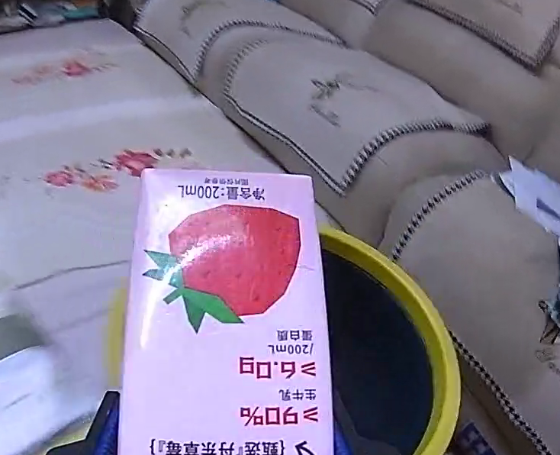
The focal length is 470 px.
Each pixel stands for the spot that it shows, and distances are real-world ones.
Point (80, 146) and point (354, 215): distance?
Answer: Around 76.6 centimeters.
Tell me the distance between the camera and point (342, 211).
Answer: About 112.1 centimeters.
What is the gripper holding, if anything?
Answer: A pink strawberry milk carton
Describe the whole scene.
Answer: A pink drink carton with a strawberry on it is held upside down in front of a dark round bin with a bright rim. To the right is a beige sofa draped with covers that have patterned edges, and to the left is a pale surface with a red floral pattern.
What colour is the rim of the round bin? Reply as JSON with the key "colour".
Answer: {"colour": "yellow"}
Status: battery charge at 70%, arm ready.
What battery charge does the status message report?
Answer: 70%
